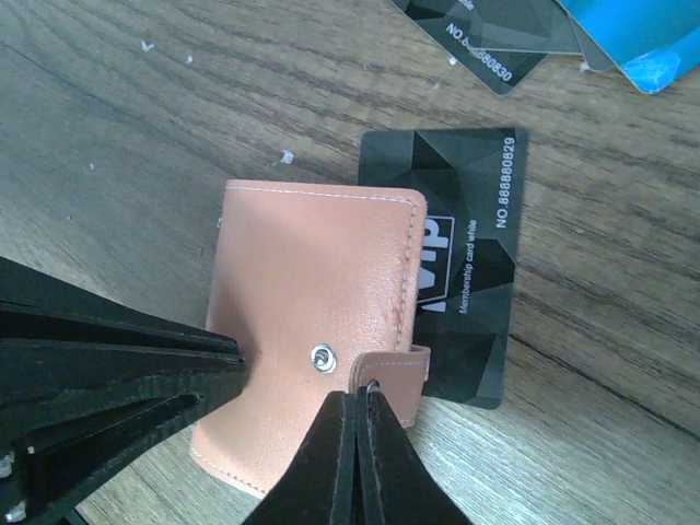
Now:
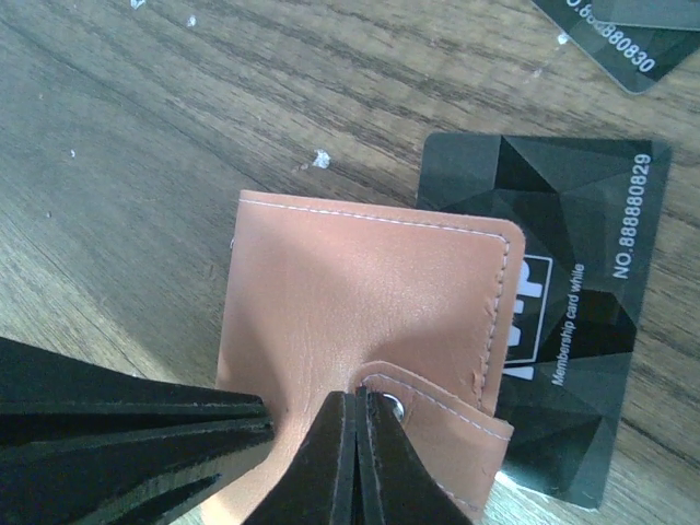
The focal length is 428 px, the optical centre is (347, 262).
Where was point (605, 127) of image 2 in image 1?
[484, 120]
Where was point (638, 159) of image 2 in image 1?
[506, 141]
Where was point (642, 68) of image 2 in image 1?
[504, 78]
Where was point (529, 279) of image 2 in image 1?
[439, 234]
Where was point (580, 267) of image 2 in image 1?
[473, 222]
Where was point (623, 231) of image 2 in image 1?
[501, 193]
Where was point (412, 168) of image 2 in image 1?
[353, 159]
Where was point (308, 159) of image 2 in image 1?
[277, 157]
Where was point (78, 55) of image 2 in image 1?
[99, 88]
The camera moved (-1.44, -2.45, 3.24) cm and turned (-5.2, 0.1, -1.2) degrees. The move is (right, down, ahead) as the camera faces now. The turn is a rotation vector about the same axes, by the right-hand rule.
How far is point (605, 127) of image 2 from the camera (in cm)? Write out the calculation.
Same point in image 1: (484, 120)
Lens distortion: small
With the camera's turn undone = (484, 120) rotated by (5.2, -0.1, 1.2) degrees = (491, 79)
Disparity in x = 491 − 605 = -114 px
Pixels from centre = 491 − 347 = 144 px
Depth = (focal length × move right − pixels from centre × move ahead) ÷ disparity = (428 × (-1.44) − 144 × 3.24) ÷ (-114) = (-616.32 − 466.56) ÷ (-114) = -1082.88 ÷ (-114) = 9.5 cm
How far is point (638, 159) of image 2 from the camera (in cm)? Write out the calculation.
Same point in image 1: (506, 141)
Lens distortion: small
With the camera's turn undone = (506, 141) rotated by (5.2, -0.1, 1.2) degrees = (513, 101)
Disparity in x = 513 − 638 = -125 px
Pixels from centre = 513 − 347 = 166 px
Depth = (focal length × move right − pixels from centre × move ahead) ÷ disparity = (428 × (-1.44) − 166 × 3.24) ÷ (-125) = (-616.32 − 537.84) ÷ (-125) = -1154.16 ÷ (-125) = 9.2 cm
